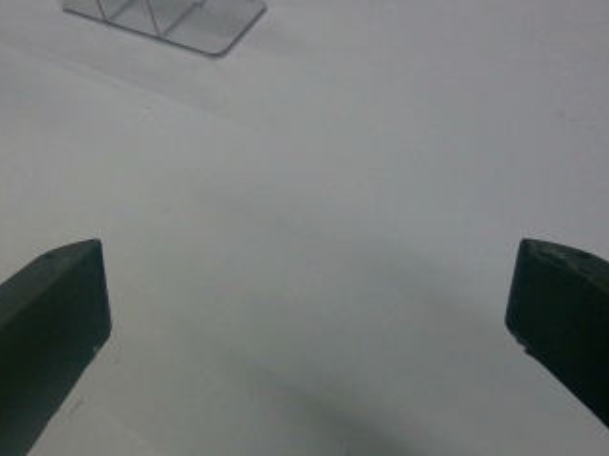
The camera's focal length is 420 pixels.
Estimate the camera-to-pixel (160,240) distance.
Around 17.0 centimetres.

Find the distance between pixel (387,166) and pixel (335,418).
approx 11.0 centimetres

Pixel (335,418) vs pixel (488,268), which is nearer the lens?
That would be pixel (335,418).

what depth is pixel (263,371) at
14.5 centimetres, roughly.

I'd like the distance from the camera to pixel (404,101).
21.5 centimetres, roughly.

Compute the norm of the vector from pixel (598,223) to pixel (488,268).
Just about 5.3 centimetres.

